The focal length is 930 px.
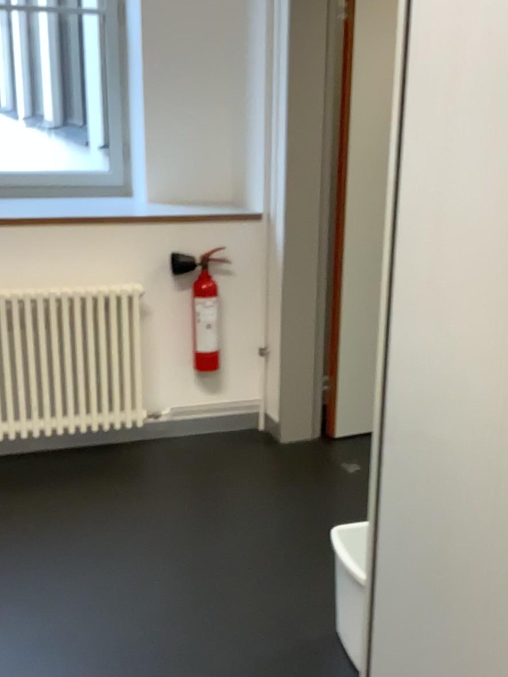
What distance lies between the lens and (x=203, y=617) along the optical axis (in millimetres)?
2654

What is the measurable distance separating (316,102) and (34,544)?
197 centimetres

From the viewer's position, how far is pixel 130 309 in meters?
3.74

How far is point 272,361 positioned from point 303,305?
32 centimetres

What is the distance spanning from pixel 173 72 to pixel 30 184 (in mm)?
825

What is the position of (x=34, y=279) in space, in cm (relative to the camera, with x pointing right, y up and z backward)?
(-86, 23, -371)

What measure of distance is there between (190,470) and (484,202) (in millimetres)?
2359

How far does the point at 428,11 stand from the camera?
5.52ft

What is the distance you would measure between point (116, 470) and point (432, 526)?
210 centimetres

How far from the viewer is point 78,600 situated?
274 cm

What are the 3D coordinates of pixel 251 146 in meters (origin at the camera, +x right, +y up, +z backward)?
(-0.01, 0.82, -4.01)

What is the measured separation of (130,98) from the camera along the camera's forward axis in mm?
4339

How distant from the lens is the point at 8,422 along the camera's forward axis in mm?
3697

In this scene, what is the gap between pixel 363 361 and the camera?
413cm

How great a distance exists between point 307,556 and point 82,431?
1.22 m

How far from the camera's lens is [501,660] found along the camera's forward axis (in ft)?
5.08

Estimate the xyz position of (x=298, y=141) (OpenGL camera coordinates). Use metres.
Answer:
(0.18, 0.79, -3.77)

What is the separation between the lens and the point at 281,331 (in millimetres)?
4002
